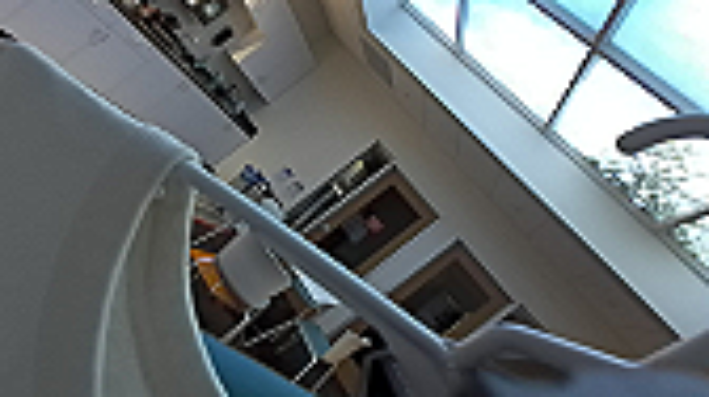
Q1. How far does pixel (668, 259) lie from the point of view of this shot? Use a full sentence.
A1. The distance from the camera to pixel (668, 259) is 3.18 meters.

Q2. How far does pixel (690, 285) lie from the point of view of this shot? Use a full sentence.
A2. The distance from the camera to pixel (690, 285) is 3.10 meters.

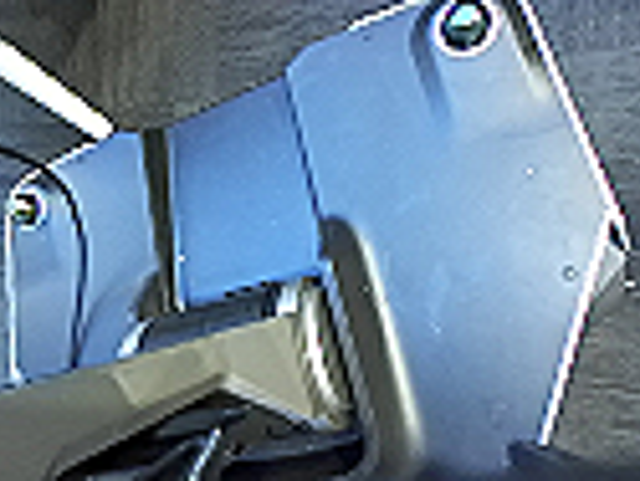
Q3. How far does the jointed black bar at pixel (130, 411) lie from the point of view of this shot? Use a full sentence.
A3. The distance from the camera to the jointed black bar at pixel (130, 411) is 0.18 meters.

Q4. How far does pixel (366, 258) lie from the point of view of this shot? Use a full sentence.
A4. The distance from the camera to pixel (366, 258) is 0.42 meters.

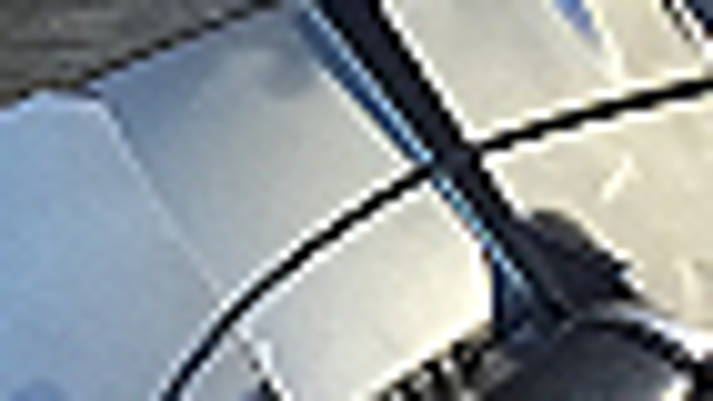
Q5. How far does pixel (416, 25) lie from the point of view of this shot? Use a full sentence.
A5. The distance from the camera to pixel (416, 25) is 0.58 meters.

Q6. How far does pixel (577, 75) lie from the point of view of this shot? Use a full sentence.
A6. The distance from the camera to pixel (577, 75) is 0.62 meters.

